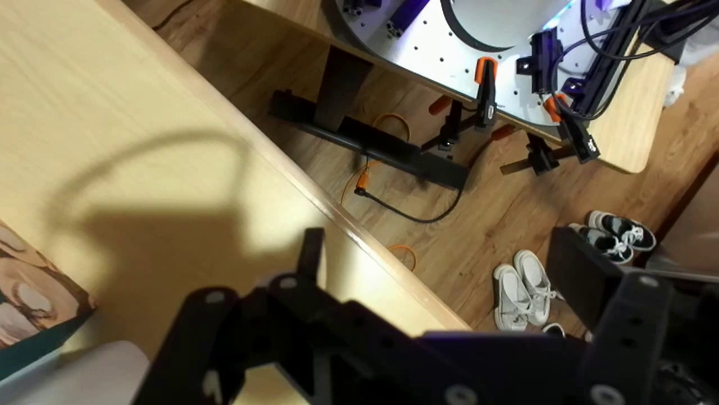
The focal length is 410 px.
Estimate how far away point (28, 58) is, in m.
0.514
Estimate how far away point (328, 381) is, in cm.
9.9
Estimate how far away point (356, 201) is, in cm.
133.2
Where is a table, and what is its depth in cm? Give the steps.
Position in the image: (83, 84)
Edge pixels: (62, 350), (263, 133)
Apparent size = sqrt((263 - 62)^2 + (350 - 133)^2) = 296 px
Actual size: about 35.6 cm
Depth = focal length * actual size / apparent size = 410 * 35.6 / 296 = 49.3 cm
